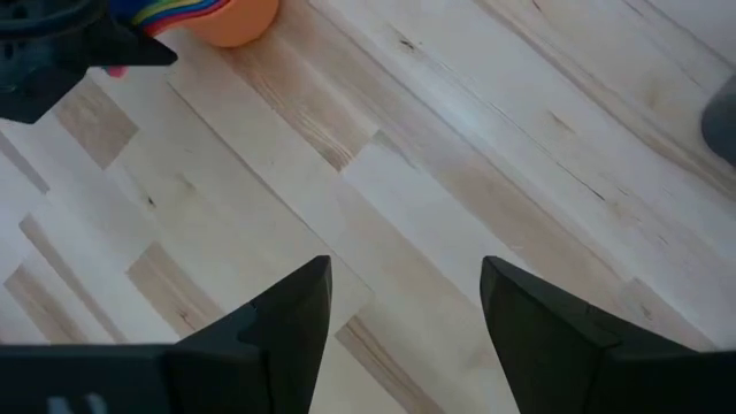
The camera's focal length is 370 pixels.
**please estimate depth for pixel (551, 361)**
about 7.1 cm

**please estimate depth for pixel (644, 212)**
about 24.0 cm

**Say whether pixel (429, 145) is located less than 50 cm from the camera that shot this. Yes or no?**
yes

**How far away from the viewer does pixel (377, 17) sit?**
about 27.4 cm

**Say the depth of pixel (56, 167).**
about 30.8 cm

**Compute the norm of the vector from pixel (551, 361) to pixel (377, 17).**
about 26.7 cm

